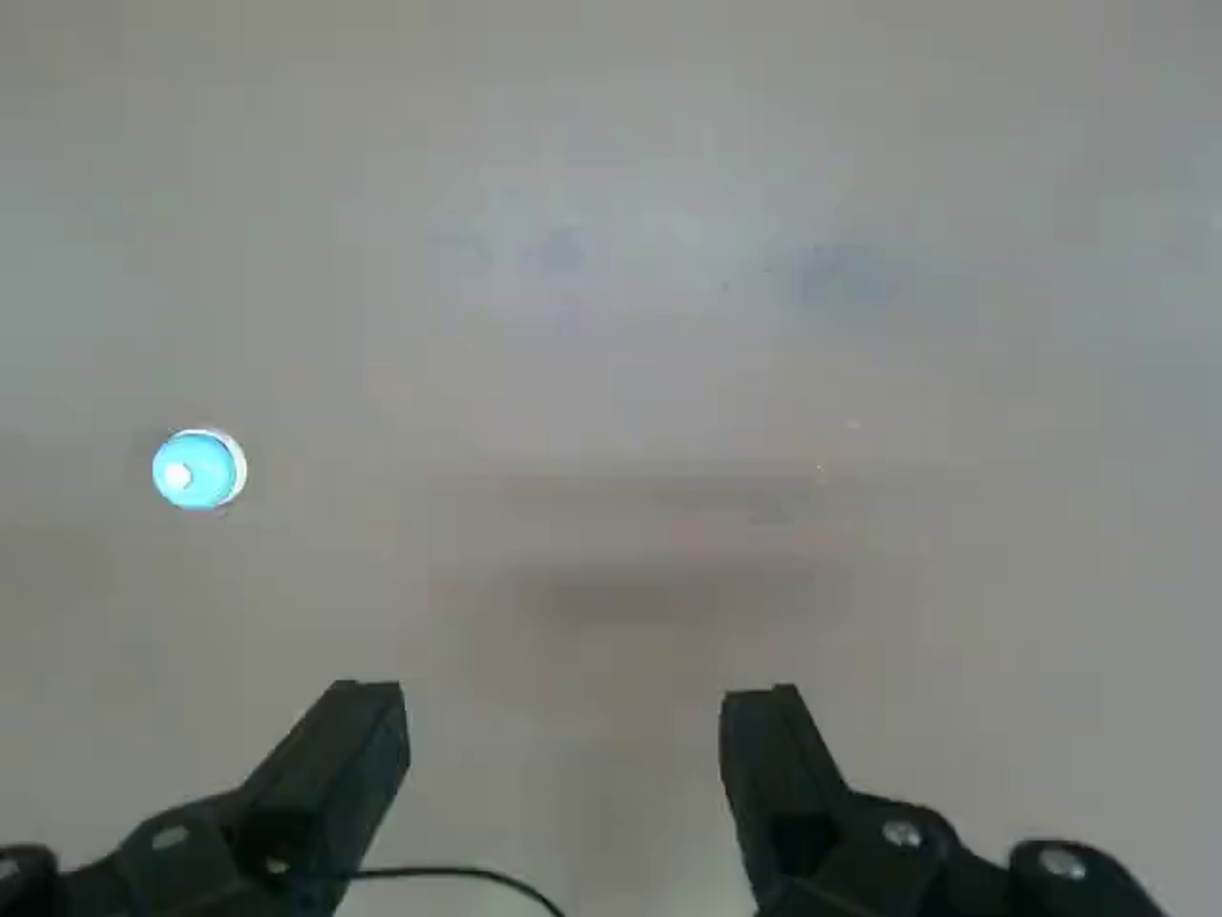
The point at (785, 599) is 0.0 cm above the work surface.
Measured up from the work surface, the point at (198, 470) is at 3.0 cm.
